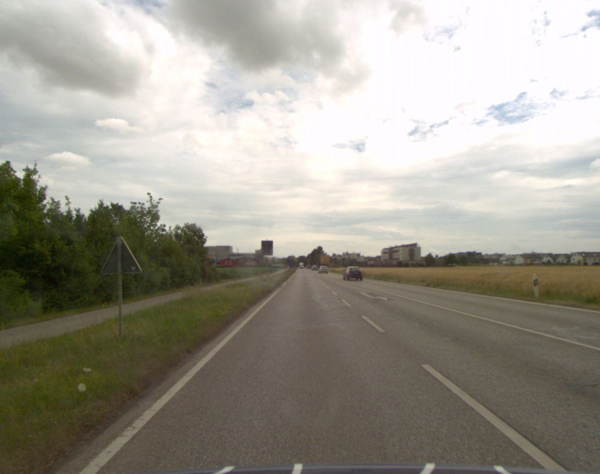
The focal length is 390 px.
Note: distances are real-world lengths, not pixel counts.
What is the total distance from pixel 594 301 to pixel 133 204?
2765 cm

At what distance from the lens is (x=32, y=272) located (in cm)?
1555

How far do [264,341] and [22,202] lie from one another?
1513 centimetres

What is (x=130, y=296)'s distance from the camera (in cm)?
2173

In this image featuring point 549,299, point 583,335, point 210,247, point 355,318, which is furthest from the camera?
point 210,247

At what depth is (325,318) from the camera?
40.1ft

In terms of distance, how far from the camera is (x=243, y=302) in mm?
15625

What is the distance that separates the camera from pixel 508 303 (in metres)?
15.1

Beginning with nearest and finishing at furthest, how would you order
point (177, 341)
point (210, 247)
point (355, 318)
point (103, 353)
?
point (103, 353)
point (177, 341)
point (355, 318)
point (210, 247)

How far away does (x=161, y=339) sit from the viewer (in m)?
8.11

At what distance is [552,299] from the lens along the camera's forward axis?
14.9m

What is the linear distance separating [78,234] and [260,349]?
600 inches

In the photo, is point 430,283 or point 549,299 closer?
point 549,299

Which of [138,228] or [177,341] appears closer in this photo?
[177,341]

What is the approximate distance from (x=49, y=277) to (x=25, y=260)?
1.32m

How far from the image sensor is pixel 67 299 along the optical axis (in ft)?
51.2

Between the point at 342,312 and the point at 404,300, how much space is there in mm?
5053

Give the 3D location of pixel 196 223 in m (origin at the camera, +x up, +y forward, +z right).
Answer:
(1.42, 45.06, -11.83)

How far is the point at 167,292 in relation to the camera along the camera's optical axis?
2646 centimetres

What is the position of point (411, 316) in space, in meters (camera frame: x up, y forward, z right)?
(-2.52, 12.02, 3.50)

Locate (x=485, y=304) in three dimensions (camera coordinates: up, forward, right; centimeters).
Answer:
(-267, 1507, 728)

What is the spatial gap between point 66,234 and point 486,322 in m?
17.0

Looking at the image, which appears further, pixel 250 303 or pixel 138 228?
pixel 138 228
